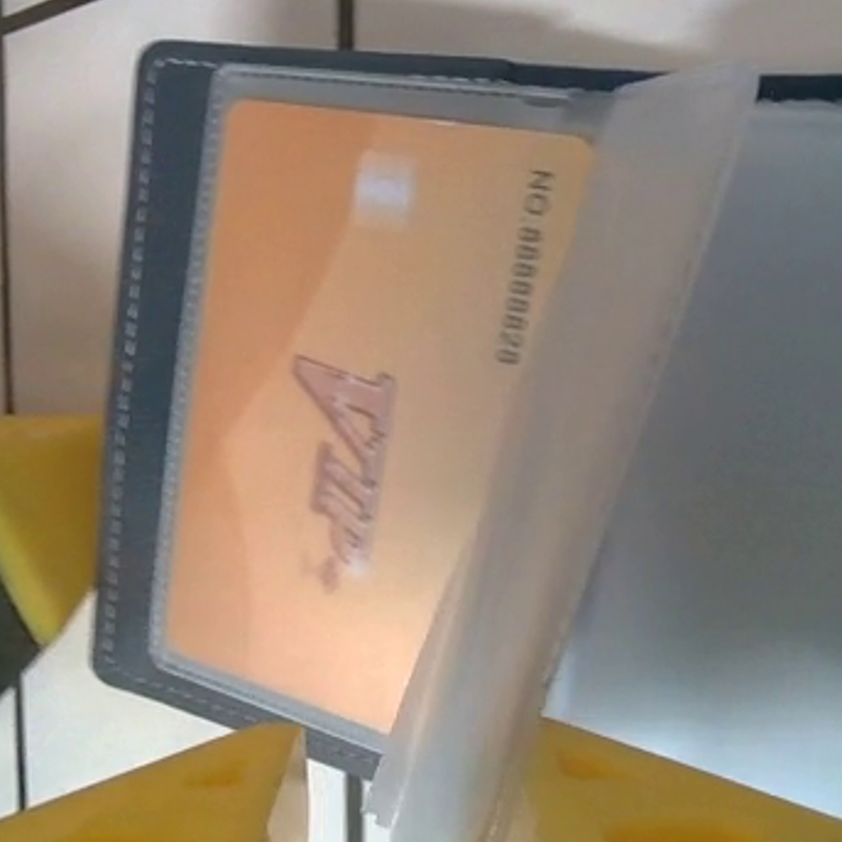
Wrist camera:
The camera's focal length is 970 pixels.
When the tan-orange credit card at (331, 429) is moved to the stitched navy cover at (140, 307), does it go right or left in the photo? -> left
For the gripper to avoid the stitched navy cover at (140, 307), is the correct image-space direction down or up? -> down
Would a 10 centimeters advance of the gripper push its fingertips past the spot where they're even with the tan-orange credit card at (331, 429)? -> yep
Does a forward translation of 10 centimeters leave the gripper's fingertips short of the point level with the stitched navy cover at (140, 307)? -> nope
